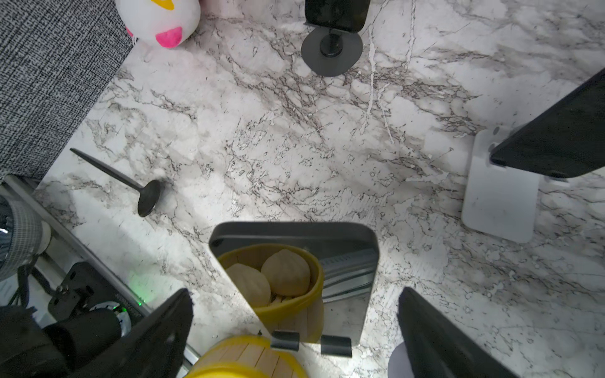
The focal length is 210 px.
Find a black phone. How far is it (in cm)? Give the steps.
Pixel: (341, 14)
Edge pixels: (305, 16), (366, 16)
Size in the image = 366 - 305 = 61 px
Actual size ≈ 7.0 cm
Depth = focal length · actual size / size in the image = 210 · 7.0 / 61 = 24.1 cm
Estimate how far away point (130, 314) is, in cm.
26.8
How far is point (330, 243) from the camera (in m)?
0.080
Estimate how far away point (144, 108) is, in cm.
33.7
